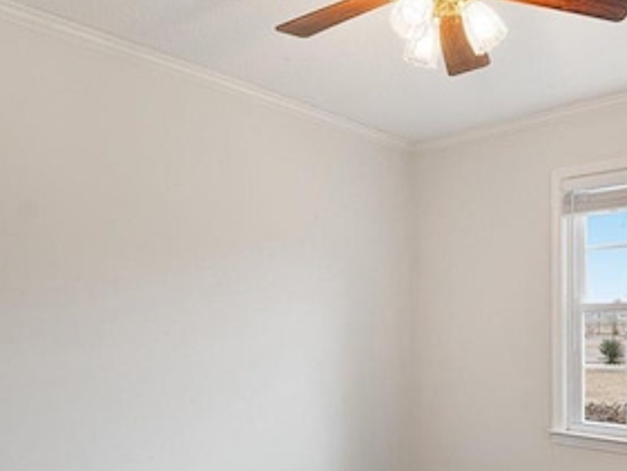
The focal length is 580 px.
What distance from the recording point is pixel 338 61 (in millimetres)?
2767

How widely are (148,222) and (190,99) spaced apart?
2.03 feet

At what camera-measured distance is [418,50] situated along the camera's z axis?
68.9 inches

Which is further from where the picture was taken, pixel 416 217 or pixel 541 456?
pixel 416 217

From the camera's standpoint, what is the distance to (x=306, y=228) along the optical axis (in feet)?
10.8

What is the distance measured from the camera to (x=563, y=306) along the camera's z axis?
3013 millimetres

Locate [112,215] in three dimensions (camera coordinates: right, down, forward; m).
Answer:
(-0.79, -0.06, 2.63)

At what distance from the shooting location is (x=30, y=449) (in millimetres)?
2314

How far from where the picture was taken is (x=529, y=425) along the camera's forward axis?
306cm

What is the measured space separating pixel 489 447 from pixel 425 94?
204 cm

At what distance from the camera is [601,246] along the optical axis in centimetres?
298

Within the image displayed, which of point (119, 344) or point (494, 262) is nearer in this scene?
point (119, 344)

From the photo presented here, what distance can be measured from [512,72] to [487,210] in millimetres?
932

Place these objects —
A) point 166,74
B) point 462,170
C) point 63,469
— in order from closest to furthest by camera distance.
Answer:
1. point 63,469
2. point 166,74
3. point 462,170

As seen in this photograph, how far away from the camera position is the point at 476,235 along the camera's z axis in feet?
11.4

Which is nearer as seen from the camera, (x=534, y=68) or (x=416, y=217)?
(x=534, y=68)

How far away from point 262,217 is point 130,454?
4.19ft

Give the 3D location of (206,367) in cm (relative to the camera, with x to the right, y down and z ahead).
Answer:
(-48, 63, 281)

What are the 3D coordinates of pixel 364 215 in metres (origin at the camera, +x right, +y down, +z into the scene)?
(0.34, -0.11, 3.61)

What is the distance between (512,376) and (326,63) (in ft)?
6.38

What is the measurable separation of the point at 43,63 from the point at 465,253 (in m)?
2.29

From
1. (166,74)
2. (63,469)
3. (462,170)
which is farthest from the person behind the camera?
(462,170)

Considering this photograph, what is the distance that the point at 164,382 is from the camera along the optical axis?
2664 mm
